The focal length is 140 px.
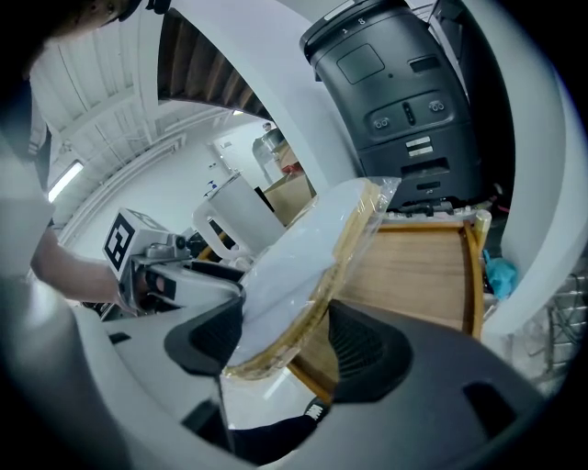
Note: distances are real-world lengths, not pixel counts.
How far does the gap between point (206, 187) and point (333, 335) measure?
3.29m

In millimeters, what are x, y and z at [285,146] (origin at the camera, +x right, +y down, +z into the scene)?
(-26, -806, 1141)

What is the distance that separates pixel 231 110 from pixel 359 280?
12.353ft

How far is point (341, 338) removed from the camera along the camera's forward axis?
0.223ft

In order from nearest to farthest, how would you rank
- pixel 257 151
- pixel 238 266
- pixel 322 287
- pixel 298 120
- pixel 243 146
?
pixel 322 287, pixel 238 266, pixel 298 120, pixel 257 151, pixel 243 146

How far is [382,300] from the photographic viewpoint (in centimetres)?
16.0

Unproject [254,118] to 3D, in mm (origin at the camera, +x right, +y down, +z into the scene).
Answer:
(-927, -3163, 3085)

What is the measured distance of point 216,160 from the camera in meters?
2.72

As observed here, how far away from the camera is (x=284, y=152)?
3.929 feet

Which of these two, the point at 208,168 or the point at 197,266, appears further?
the point at 208,168

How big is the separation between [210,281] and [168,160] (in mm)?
3523

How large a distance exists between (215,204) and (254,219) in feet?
0.34

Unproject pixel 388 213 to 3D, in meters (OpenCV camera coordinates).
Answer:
(0.518, -0.111, 0.627)

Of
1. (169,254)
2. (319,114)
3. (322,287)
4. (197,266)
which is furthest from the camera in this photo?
(319,114)

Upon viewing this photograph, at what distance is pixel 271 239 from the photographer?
384 millimetres

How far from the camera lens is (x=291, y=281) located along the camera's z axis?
90 mm

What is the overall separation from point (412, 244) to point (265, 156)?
1.95 m

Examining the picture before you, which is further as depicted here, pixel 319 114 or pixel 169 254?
pixel 319 114

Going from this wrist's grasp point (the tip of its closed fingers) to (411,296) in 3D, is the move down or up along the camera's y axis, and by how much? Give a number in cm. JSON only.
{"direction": "down", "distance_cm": 2.8}

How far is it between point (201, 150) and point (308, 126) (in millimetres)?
3110

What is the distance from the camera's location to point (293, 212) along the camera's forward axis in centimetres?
85.5

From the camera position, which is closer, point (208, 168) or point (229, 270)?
point (229, 270)

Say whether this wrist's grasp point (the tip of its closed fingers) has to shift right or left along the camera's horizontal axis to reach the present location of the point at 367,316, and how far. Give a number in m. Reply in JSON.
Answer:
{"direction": "right", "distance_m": 0.046}

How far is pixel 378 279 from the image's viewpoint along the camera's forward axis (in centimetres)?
18.6

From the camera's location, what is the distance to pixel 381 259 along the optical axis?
0.21 m

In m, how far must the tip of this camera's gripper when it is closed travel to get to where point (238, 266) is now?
0.25

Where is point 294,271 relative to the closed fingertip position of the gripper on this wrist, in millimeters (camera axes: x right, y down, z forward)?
(11, -28, -13)
